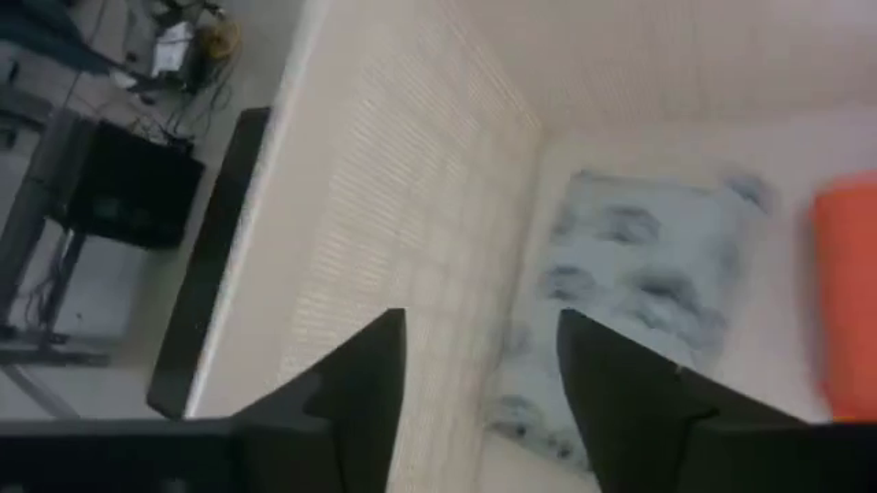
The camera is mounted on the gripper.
Supposing the image were spun a quarter turn four times, would the packet at x=644, y=301 lie to the left or right of the bottle at x=843, y=289?
Answer:
left
Pulling the bottle at x=843, y=289 toward the side edge of the photo it's farthest from: left or right?
Answer:
left
Where should a robot be, right or left of the packet at x=644, y=301, to push it away from the side edge of the picture it's nearest?
Answer:
right
